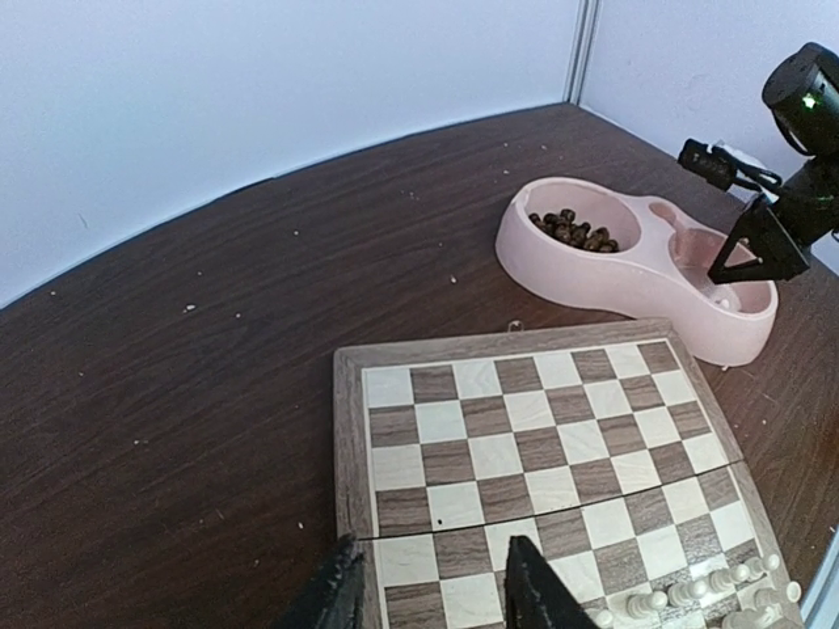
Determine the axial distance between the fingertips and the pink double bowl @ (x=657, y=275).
11.2 in
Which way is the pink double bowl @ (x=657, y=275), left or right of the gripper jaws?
right
